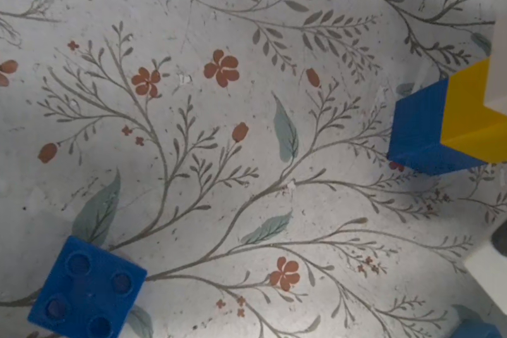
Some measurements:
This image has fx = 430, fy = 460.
Q1. Up or down in the image: which way must the small blue square brick at (90, 290) move to reach the yellow block at (487, 135)?
A1. up

Q2. In terms of the image's left and right, which way does the small blue square brick at (90, 290) go to reach the yellow block at (487, 135)?
A2. right

Q3. Does the small blue square brick at (90, 290) have a width larger than 1.6 cm?
A3. yes

